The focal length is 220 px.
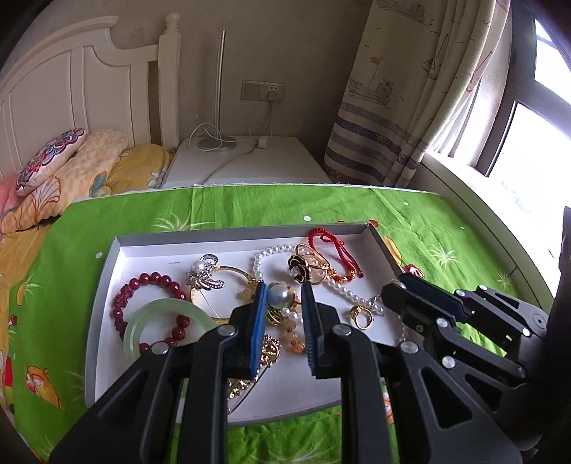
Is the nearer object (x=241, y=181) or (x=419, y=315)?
(x=419, y=315)

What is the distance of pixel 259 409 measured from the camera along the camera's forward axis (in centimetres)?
12.3

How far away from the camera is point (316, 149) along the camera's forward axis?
1012 mm

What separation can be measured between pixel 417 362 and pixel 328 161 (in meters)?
0.77

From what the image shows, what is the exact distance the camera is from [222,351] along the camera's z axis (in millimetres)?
69

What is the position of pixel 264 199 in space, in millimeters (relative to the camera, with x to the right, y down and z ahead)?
(-28, -50, 307)

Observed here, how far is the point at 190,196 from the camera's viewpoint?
0.29 meters

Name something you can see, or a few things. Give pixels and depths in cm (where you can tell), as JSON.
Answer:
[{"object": "green printed cloth", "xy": [221, 207], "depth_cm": 28.2}, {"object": "white pearl strand", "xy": [339, 289]}, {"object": "black flower ring", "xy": [303, 268]}, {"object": "red cord bracelet", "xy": [335, 250]}, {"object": "pale green jade bangle", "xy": [142, 317]}, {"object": "shallow white tray", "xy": [110, 257], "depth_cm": 16.3}]

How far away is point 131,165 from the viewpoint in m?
0.61

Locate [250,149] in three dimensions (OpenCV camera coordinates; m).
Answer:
(-0.127, -0.323, 0.772)

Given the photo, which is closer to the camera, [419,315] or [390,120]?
[419,315]

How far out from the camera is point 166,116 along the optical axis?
0.68 meters

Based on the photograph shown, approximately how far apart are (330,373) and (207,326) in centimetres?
11.3

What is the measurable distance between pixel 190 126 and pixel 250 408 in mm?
955

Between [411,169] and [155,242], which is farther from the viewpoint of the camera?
[411,169]

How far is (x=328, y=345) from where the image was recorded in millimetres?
74

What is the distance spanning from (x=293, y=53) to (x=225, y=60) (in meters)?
0.28

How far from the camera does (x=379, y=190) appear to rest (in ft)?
1.26
